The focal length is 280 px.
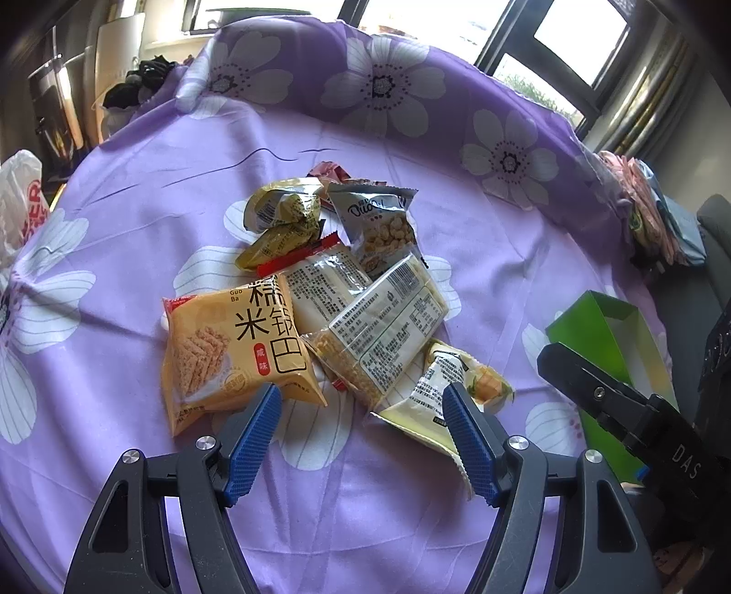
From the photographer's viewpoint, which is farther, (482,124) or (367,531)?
(482,124)

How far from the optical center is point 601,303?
23.2cm

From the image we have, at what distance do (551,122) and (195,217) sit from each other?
0.654 metres

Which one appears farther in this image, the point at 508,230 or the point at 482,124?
the point at 482,124

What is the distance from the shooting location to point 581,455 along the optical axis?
0.061 metres

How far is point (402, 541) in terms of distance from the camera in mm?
116

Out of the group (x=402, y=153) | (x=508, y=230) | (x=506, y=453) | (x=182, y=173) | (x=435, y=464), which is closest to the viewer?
(x=506, y=453)

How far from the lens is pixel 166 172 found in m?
0.211

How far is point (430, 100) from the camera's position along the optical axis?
1.306 feet

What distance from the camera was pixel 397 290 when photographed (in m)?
0.181

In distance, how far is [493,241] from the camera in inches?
12.53

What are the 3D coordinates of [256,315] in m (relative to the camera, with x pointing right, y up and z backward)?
(-0.054, -0.001, -0.138)

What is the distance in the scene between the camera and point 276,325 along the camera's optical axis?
13.8cm

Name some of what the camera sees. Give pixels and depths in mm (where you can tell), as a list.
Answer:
- orange rice-cracker bag (229, 352): 126 mm
- white plastic bag (18, 201)
- pale yellow packet (434, 402): 148 mm
- purple flowered cloth (137, 192): 186 mm
- clear cracker pack (389, 329)
- green box (608, 347)

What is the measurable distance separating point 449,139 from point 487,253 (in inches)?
11.75

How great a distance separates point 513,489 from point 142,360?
18.6 cm

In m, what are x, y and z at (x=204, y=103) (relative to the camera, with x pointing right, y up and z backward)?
(-0.252, 0.335, -0.304)

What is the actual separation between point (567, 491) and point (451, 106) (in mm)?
571
